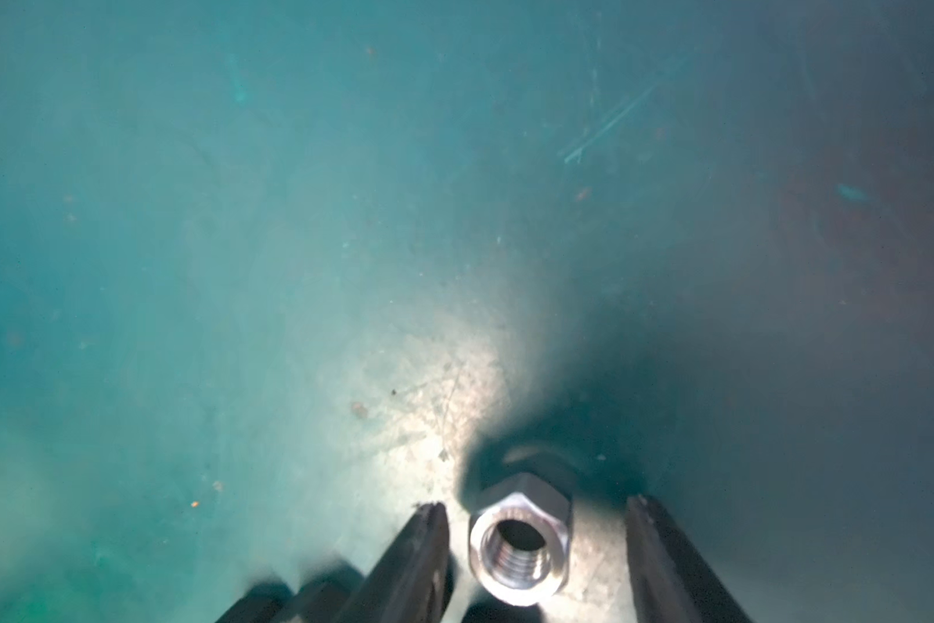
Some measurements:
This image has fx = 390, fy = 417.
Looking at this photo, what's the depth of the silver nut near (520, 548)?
98 mm.
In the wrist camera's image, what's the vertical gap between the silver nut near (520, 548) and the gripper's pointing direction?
4 mm down.
